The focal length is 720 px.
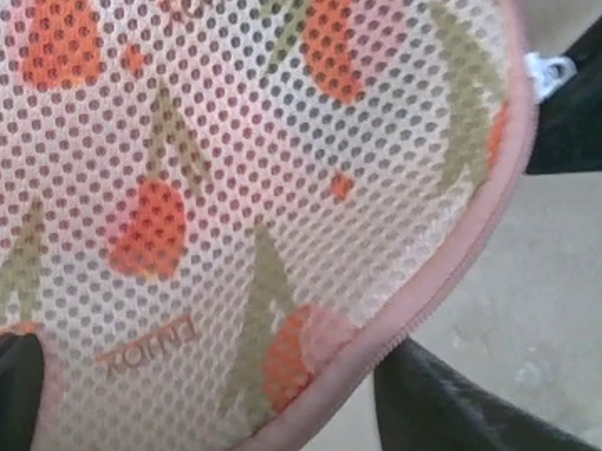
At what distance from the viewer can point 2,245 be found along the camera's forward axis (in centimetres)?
13.4

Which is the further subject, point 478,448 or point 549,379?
point 549,379

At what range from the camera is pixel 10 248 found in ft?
0.441

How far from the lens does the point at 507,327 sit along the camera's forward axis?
0.731ft

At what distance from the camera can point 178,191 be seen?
145 mm

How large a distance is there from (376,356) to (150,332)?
4.5 centimetres

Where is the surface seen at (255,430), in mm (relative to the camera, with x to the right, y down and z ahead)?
(-9, 38, 134)

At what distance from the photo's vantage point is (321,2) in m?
0.147

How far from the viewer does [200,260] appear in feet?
0.475

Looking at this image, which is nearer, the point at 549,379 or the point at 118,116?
the point at 118,116

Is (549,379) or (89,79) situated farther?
(549,379)

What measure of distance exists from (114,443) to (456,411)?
70 mm

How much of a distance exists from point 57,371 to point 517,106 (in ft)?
0.344

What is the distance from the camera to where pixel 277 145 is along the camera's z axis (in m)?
0.147

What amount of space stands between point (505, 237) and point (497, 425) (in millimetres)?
131

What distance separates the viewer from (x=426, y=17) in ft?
0.475

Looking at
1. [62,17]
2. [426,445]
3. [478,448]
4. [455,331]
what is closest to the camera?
[478,448]

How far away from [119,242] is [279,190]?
0.033 m

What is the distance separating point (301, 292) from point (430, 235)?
27 millimetres

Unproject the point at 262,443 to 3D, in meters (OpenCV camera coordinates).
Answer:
(-0.007, 0.040, 0.133)

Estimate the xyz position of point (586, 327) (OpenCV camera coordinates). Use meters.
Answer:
(0.088, 0.032, 0.231)

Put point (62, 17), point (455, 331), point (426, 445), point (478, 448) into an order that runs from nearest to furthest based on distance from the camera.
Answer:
point (478, 448) → point (426, 445) → point (62, 17) → point (455, 331)

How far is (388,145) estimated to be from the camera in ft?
0.476
